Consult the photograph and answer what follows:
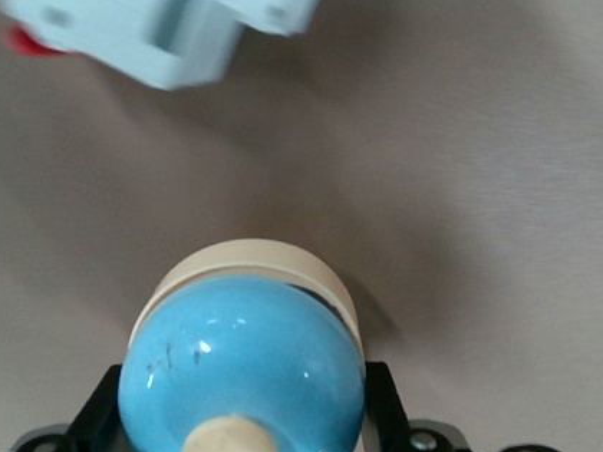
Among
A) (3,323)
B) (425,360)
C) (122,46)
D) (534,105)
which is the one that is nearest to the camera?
(122,46)

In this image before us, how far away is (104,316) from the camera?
0.599 ft

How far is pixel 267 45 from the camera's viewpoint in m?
0.149

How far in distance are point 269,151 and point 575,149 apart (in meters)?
0.081

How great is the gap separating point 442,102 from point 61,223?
122 millimetres

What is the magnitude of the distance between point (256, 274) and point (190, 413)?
0.033 metres

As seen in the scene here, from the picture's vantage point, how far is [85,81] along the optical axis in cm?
16.0

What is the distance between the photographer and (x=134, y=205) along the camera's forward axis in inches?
6.67

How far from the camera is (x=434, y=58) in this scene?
0.468 ft

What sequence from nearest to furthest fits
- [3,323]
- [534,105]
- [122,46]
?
[122,46]
[534,105]
[3,323]

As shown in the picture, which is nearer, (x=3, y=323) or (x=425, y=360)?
(x=425, y=360)

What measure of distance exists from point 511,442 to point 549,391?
20 millimetres

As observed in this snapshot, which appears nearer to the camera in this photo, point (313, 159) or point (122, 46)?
point (122, 46)

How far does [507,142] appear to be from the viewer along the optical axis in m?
0.146

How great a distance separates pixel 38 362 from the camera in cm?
19.2

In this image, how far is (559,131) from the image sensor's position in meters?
0.143

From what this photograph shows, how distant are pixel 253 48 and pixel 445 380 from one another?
111 millimetres

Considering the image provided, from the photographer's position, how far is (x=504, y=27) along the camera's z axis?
5.42 inches

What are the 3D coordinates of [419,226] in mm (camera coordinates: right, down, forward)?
(33, 0, 156)

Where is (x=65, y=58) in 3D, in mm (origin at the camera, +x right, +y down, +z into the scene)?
(-70, -50, 158)

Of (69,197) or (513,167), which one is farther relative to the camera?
(69,197)

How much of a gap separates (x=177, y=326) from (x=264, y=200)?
0.174 feet

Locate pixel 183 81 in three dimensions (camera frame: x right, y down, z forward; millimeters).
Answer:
(-28, -35, 129)
